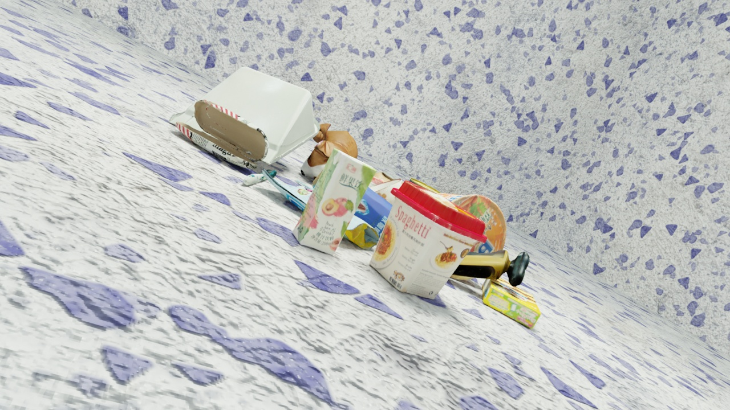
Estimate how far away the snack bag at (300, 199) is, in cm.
80.0
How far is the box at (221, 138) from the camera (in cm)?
88.5
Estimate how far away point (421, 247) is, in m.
0.64
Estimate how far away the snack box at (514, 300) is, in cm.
88.5
